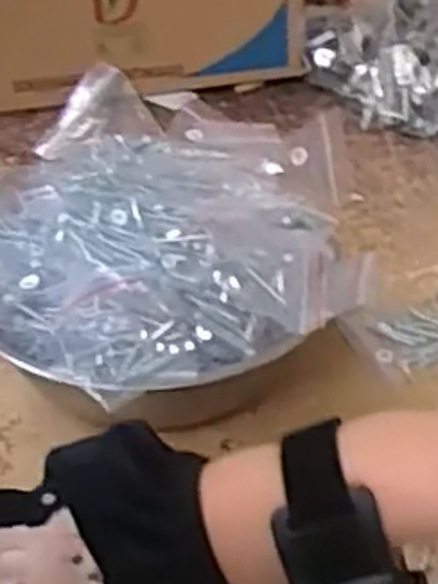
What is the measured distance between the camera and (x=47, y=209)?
1.808 feet

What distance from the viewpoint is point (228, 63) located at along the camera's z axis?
883 mm

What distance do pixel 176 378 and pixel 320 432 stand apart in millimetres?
146

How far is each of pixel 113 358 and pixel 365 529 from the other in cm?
19.2

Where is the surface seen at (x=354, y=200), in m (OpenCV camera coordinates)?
(0.099, -0.067, 0.735)

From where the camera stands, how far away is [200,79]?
887 millimetres

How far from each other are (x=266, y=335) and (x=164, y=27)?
41.8 cm

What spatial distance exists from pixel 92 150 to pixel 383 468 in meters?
0.319

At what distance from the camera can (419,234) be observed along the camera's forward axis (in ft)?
2.298

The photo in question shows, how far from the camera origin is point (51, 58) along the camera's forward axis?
2.823 feet

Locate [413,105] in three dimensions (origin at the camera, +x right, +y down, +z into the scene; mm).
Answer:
(158, -151, 815)

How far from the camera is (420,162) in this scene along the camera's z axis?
794 millimetres

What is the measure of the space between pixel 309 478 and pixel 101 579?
7.9 cm

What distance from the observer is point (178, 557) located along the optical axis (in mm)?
338

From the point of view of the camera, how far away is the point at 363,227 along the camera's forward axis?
71.5 centimetres

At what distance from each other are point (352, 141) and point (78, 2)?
0.249m

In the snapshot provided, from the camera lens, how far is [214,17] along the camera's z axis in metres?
0.856

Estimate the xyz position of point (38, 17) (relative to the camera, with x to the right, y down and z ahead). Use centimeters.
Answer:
(-14.6, -22.3, 84.2)
